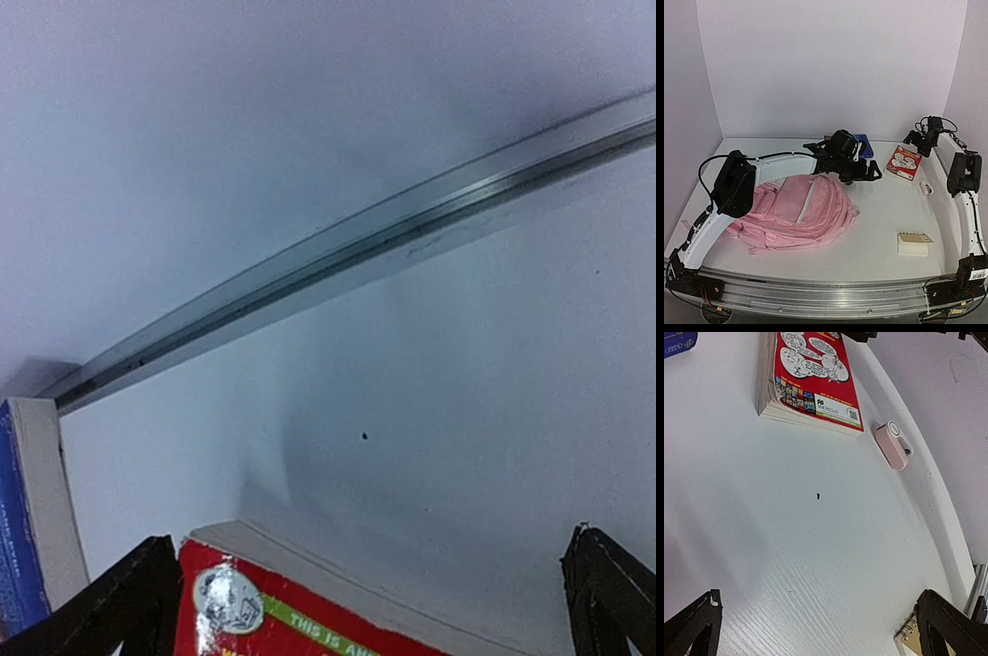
### Determine the left-right offset of the metal rail at (396,219) from the fingertips. Use cm.
right: 1.0 centimeters

### Determine the axial distance between the fingertips and the metal rail at (396,219).
A: 14.6 centimeters
B: 10.0 centimeters
B

### on the wrist cam picture how far up or down is the metal rail at (396,219) from where the fingers aim
A: down: 5.1 centimeters
B: up: 5.1 centimeters
B

